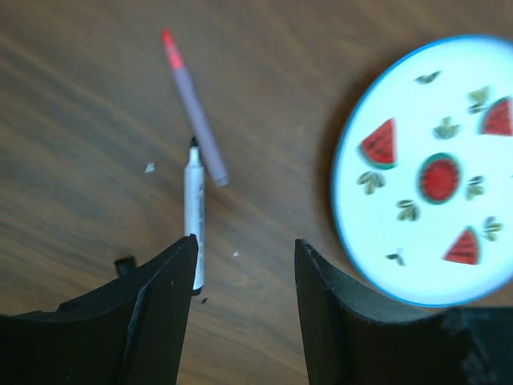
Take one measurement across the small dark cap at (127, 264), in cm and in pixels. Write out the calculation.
Actual size ≈ 1.3 cm
Opposite edges: (116, 269), (135, 262)
Apparent size = √((135 - 116)² + (269 - 262)²) = 20 px
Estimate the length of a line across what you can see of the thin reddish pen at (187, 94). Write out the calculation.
Actual size ≈ 10.7 cm
Opposite edges: (163, 30), (222, 185)
Apparent size = √((222 - 163)² + (185 - 30)²) = 166 px
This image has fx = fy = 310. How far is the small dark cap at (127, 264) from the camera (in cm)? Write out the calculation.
Distance = focal length · actual size / apparent size = 310 · 1.3 / 20 = 20.1 cm
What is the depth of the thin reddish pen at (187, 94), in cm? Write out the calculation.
Distance = focal length · actual size / apparent size = 310 · 10.7 / 166 = 20.0 cm
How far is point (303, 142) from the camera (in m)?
0.229
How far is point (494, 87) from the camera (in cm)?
23.9
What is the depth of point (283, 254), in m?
0.241
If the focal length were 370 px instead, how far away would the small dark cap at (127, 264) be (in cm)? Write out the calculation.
Distance = focal length · actual size / apparent size = 370 · 1.3 / 20 = 24.1 cm
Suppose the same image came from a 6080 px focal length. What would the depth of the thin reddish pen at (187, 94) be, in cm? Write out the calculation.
Distance = focal length · actual size / apparent size = 6080 · 10.7 / 166 = 391.9 cm
